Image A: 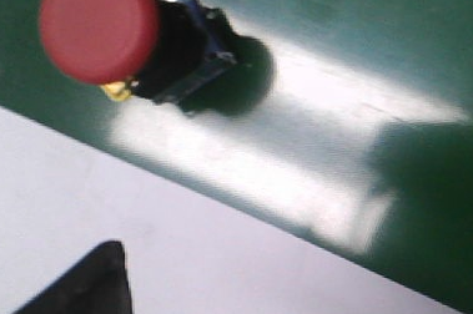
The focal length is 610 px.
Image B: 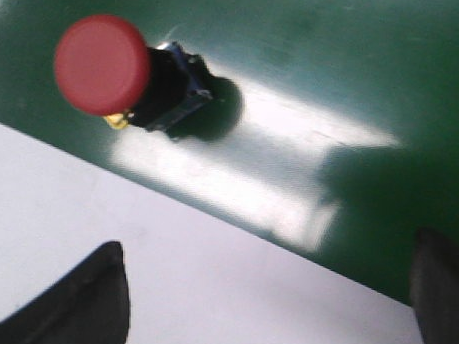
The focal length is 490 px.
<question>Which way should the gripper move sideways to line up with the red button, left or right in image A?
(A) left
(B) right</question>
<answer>(A)</answer>
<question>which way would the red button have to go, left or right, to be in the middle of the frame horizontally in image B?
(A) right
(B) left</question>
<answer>(A)</answer>
